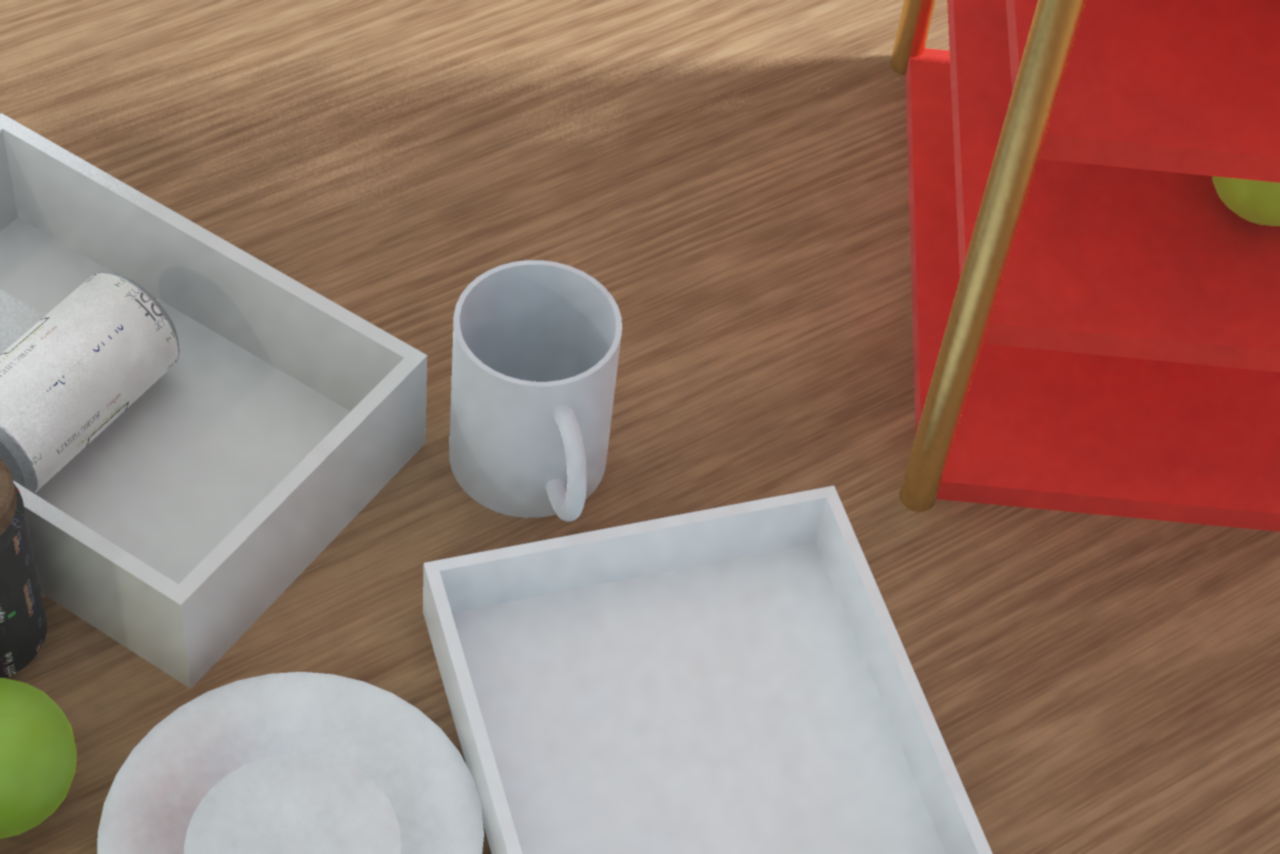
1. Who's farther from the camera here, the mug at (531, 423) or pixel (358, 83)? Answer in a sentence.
Of the two, the mug at (531, 423) and pixel (358, 83), the farther is pixel (358, 83).
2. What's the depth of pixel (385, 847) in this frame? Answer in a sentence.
The depth of pixel (385, 847) is 1.13 m.
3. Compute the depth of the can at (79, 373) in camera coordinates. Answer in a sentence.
The can at (79, 373) lies at roughly 1.22 m from the camera.
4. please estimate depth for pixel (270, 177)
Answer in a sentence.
From the lens, pixel (270, 177) is about 1.41 m away.
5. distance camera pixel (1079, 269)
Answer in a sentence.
The distance between the camera and pixel (1079, 269) comes out to 1.21 m.
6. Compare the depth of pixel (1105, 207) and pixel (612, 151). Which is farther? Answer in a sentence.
Given pixel (1105, 207) and pixel (612, 151), the farther one from the lens is pixel (612, 151).
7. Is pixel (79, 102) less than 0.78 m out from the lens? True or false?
false
